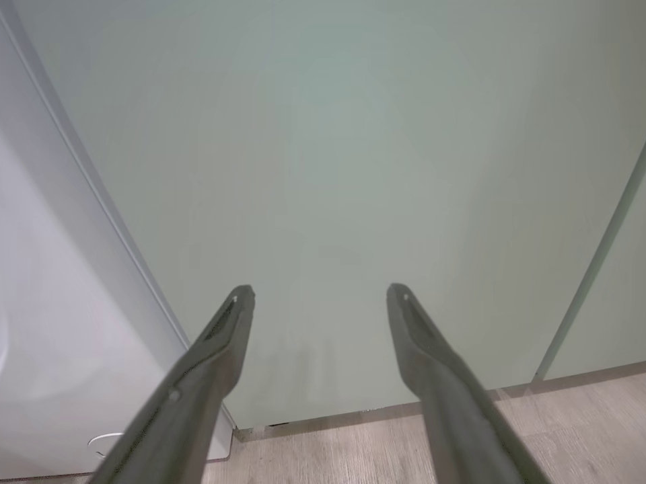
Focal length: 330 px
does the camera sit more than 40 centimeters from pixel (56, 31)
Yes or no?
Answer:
no
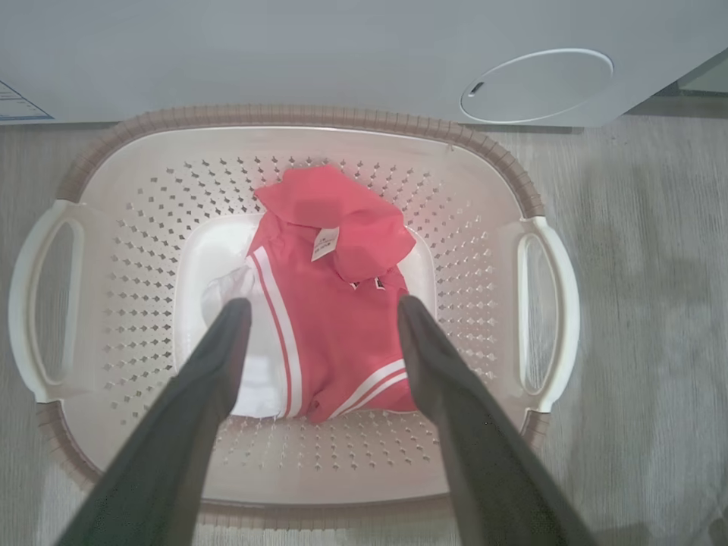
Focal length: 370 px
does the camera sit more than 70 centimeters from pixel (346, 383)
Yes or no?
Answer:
no
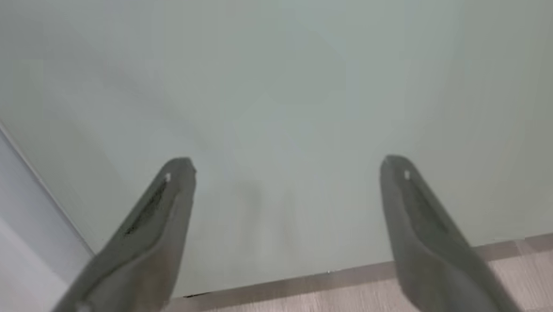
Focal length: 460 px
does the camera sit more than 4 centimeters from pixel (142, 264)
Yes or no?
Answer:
yes
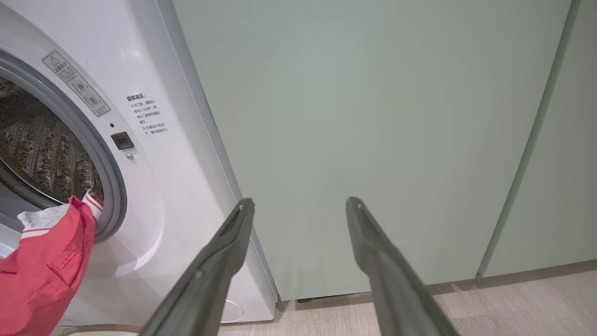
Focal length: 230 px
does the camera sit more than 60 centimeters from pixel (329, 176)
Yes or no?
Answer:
no
